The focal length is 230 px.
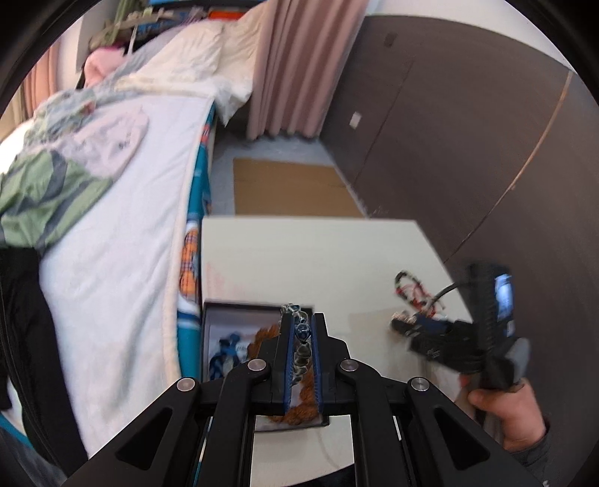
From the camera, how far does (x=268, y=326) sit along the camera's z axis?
0.23m

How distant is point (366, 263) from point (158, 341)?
322 millimetres

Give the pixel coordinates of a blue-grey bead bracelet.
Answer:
[301, 333]

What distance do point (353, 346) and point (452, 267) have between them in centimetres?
69.7

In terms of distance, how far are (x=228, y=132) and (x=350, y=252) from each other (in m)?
1.58

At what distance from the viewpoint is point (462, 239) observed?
2.279ft

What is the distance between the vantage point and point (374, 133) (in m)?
1.11

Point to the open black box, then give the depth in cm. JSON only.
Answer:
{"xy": [210, 311], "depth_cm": 20.2}

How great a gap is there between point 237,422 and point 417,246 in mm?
474

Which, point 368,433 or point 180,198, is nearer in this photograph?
point 368,433

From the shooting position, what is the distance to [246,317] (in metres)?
0.22

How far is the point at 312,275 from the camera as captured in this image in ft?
1.07

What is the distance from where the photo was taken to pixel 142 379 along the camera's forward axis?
6.85 inches

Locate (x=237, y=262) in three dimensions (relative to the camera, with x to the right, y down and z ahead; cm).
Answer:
(-8.6, 0.3, 30.3)

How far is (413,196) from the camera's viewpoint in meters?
0.91

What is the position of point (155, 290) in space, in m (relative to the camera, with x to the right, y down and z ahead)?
(-0.176, 0.036, 0.238)

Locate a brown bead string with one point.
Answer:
[262, 337]

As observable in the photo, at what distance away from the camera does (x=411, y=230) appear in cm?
46.8

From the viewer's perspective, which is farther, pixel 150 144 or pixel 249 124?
pixel 249 124

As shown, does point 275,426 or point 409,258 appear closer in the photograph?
point 275,426
